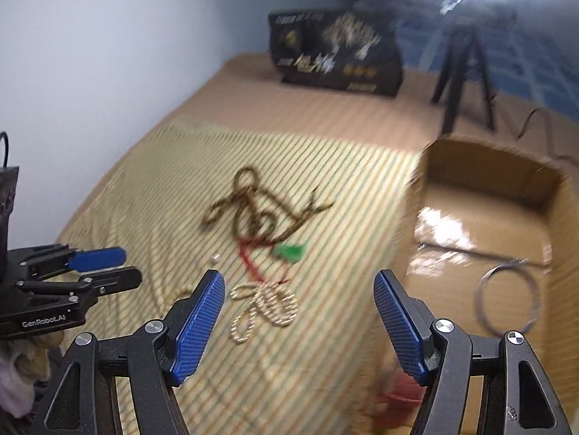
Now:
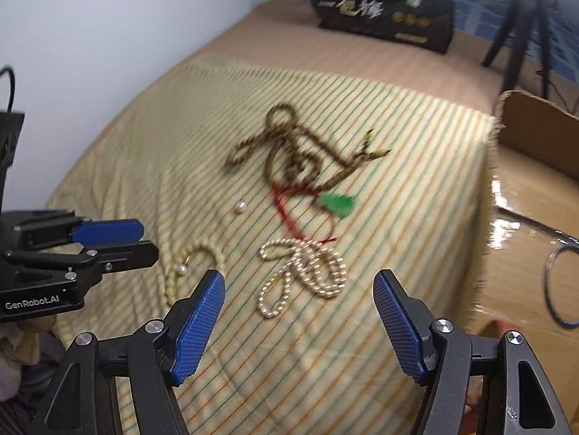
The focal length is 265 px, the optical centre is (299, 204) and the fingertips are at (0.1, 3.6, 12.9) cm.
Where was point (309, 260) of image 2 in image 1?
[268, 297]
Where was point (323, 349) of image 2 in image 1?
[281, 365]
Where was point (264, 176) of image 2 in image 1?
[233, 233]
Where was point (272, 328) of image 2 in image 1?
[243, 350]
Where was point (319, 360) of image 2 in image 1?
[279, 373]
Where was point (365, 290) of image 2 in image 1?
[312, 319]
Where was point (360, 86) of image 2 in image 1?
[312, 143]
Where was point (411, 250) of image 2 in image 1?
[348, 285]
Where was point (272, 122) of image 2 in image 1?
[238, 184]
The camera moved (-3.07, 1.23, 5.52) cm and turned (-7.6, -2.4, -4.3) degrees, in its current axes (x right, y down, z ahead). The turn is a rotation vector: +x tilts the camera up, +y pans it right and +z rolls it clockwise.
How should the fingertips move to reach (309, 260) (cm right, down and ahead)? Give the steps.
Match in image 1: (268, 297)
Lens distortion: too large to triangulate
Depth ≈ 18.5 cm
Right of the camera = (x - centre x) * depth / focal length = (309 - 299) * 18.5 / 265 = 0.7 cm
Down from the camera = (y - centre y) * depth / focal length = (260 - 204) * 18.5 / 265 = 3.9 cm
Offset = (right, down, depth) - fingertips = (0.7, 3.9, 18.5) - (0.1, 3.6, 12.9) = (0.6, 0.3, 5.6) cm
Between the fingers? no
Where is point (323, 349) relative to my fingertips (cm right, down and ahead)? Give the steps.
Match in image 1: (281, 365)
Lens distortion: too large to triangulate
Depth ≈ 15.1 cm
Right of the camera ≈ 1.5 cm
Down from the camera ≈ 9.3 cm
Offset = (right, down, depth) - fingertips = (1.5, 9.3, 15.1) - (0.1, 3.6, 12.9) = (1.4, 5.7, 2.2) cm
Between the fingers? no
